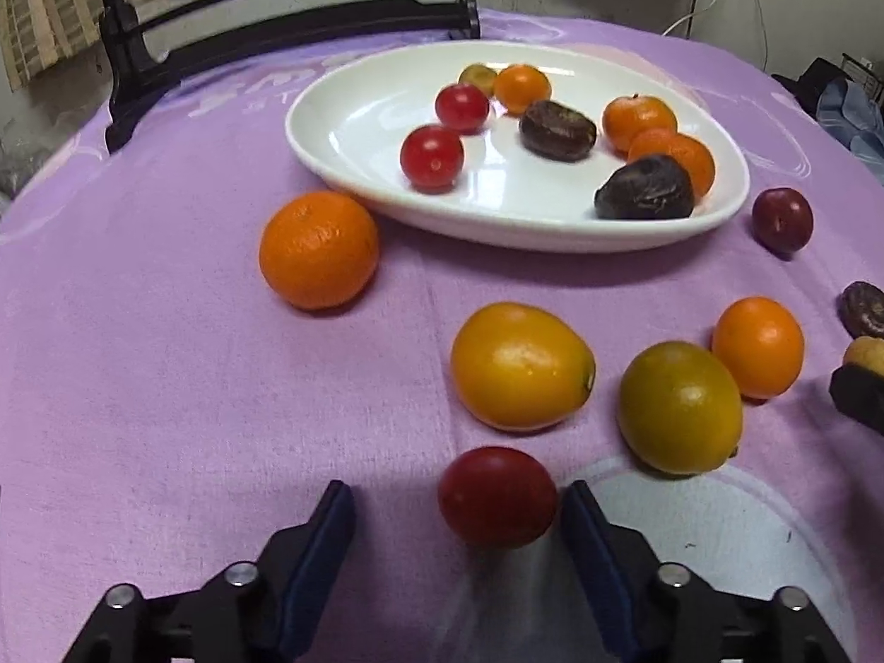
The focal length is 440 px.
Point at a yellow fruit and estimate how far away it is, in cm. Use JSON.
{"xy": [523, 372], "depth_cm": 11.3}
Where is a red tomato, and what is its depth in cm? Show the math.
Position in the image: (496, 493)
Edge pixels: (438, 491), (556, 502)
Size in the image = √((556 − 438)² + (502 − 491)²) = 119 px
Real size ≈ 3.0 cm
Depth = focal length × real size ÷ size in the image = 440 × 3.0 ÷ 119 = 11.1 cm
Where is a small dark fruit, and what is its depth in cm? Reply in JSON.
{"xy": [653, 186], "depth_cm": 14.3}
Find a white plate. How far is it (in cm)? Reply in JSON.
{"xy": [350, 123], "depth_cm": 21.9}
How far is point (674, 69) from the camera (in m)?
0.312
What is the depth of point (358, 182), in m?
0.143
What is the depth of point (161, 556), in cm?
10.8
